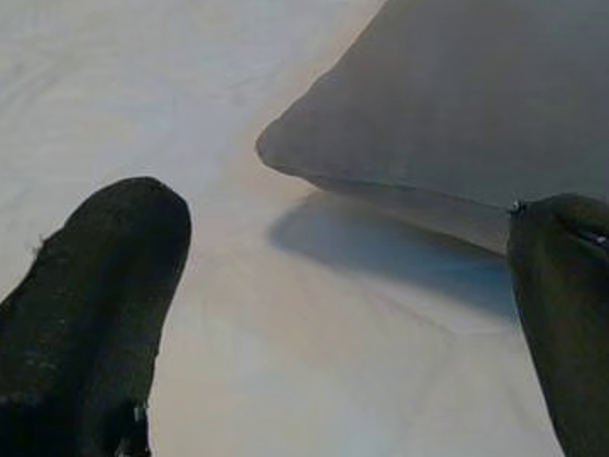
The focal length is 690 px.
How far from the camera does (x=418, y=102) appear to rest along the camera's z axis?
0.807 feet

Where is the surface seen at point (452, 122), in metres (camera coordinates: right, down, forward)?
(0.052, -0.037, 0.239)

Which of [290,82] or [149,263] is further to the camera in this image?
[290,82]

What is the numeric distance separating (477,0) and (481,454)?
161 millimetres

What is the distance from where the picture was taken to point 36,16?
514 millimetres

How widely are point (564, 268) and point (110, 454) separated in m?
0.056

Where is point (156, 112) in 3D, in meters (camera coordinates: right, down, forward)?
(-0.089, -0.070, 0.411)

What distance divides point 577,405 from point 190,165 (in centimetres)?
30.8

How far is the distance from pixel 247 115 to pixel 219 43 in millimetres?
88

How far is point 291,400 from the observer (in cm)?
26.8

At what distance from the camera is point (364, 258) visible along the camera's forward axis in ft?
1.023

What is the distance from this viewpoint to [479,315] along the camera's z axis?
11.24 inches

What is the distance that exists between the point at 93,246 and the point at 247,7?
439 mm

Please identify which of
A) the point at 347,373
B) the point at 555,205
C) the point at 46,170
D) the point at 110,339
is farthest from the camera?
the point at 46,170

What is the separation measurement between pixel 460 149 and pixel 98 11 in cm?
37.0

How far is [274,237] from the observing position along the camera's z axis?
327 millimetres

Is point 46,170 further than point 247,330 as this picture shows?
Yes

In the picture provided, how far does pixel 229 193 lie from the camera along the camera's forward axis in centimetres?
35.2

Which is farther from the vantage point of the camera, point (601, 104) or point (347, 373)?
point (347, 373)

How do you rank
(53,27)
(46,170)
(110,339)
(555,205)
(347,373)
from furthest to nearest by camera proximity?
(53,27), (46,170), (347,373), (555,205), (110,339)

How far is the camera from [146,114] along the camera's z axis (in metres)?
0.410

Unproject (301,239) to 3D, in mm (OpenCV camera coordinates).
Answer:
(-1, 5, 324)

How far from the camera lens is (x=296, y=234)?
32.7 centimetres
